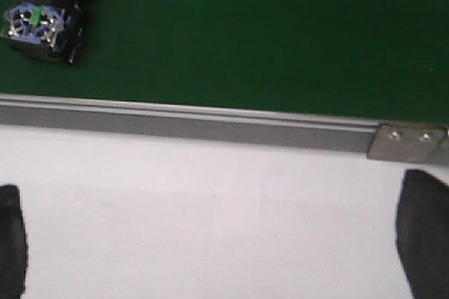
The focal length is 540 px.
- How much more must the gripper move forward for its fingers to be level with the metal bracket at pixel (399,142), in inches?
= 6.3
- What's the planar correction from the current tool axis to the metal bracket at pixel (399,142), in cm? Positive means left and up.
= (-10.2, -6.8)
